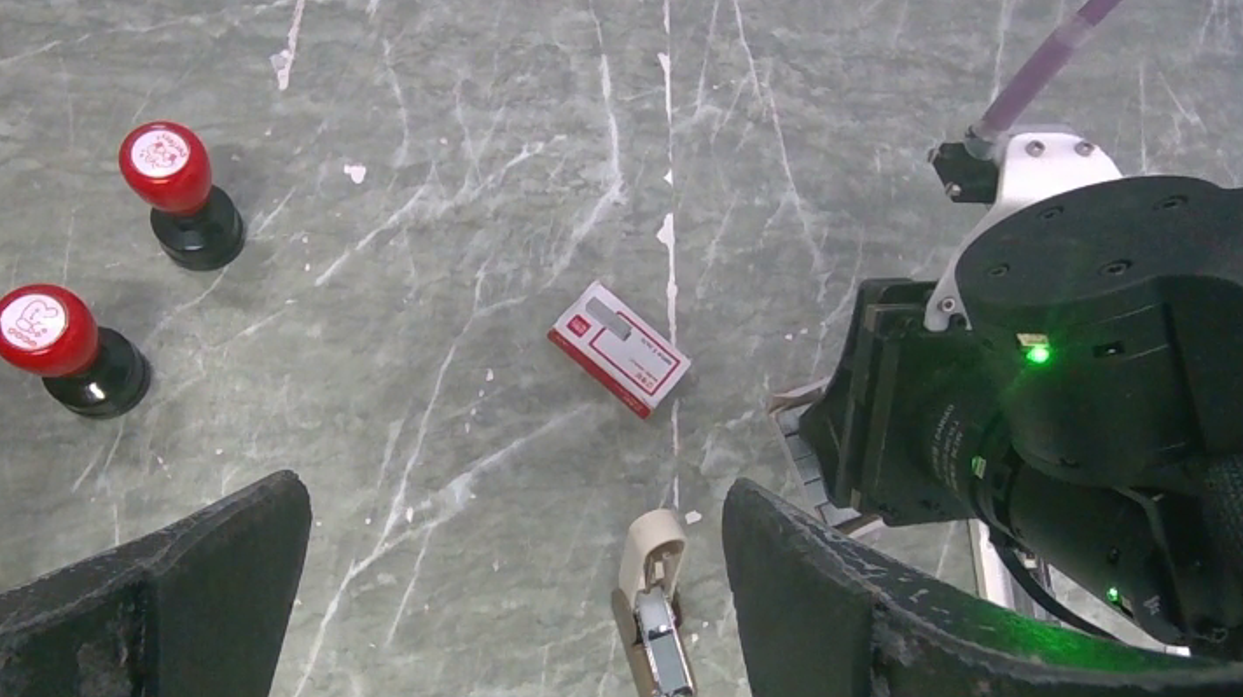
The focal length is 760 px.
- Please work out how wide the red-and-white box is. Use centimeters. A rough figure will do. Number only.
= 4
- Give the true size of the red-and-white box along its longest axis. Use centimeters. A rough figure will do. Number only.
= 7
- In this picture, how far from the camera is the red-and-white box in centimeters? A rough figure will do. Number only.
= 40
